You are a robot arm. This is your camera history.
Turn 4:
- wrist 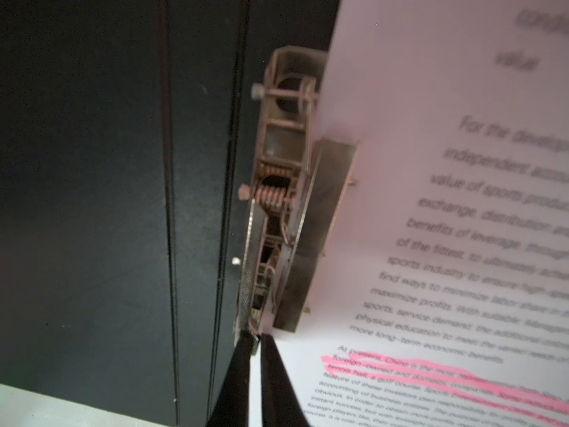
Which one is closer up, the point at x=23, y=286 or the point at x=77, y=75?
The point at x=77, y=75 is in front.
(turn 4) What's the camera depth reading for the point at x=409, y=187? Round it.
Looks like 0.07 metres.
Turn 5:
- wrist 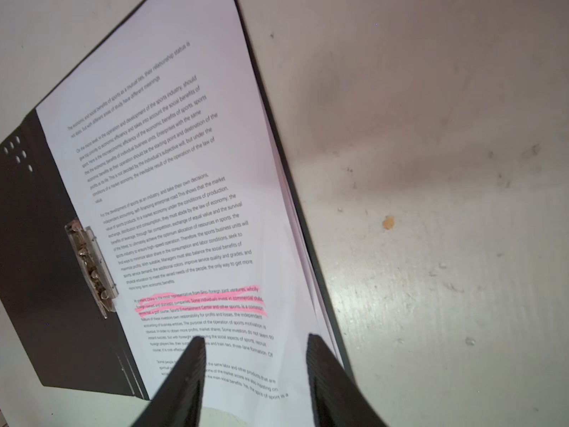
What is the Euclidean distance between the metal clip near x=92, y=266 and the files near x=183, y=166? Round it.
Around 0.16 metres, point to point.
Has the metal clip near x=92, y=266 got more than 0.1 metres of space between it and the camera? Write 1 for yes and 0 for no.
1
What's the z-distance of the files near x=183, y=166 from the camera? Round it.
Maybe 0.17 metres.
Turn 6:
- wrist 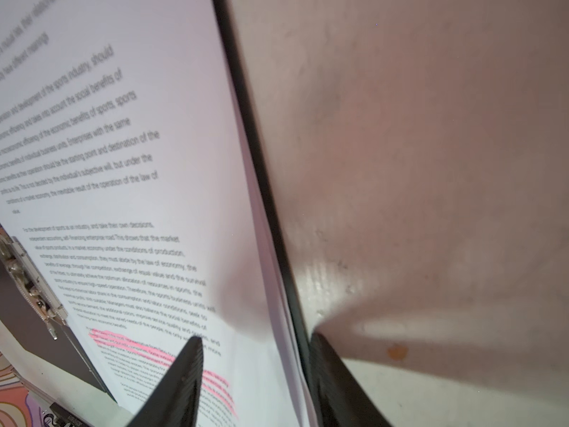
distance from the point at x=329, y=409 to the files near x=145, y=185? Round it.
My estimate is 0.09 metres.
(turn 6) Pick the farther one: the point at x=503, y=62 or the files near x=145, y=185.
The files near x=145, y=185.
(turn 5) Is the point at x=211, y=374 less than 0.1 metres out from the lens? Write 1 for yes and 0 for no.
0
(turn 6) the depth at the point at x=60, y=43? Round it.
About 0.07 metres from the camera.
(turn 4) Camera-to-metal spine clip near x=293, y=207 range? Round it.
The depth is 0.07 metres.
